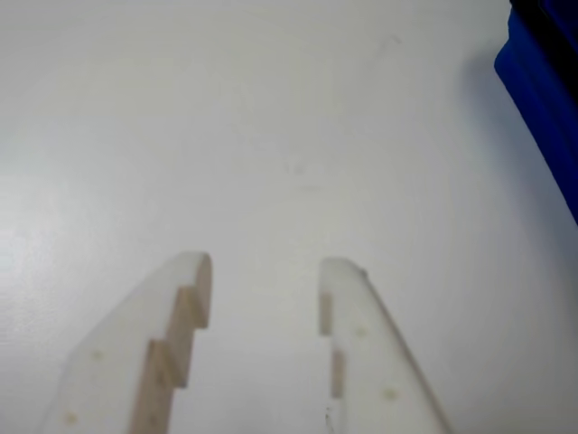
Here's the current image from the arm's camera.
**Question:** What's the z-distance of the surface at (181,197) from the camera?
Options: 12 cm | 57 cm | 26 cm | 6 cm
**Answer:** 26 cm

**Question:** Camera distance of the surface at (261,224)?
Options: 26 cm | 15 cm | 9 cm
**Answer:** 26 cm

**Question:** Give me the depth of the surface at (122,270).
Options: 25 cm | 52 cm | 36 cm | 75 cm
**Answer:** 25 cm

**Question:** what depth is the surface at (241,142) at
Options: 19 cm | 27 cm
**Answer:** 27 cm

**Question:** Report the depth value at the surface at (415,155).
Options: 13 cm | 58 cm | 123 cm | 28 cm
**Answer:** 28 cm

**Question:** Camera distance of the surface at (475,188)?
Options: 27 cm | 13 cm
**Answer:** 27 cm

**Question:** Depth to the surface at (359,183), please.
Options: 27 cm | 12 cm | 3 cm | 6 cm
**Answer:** 27 cm

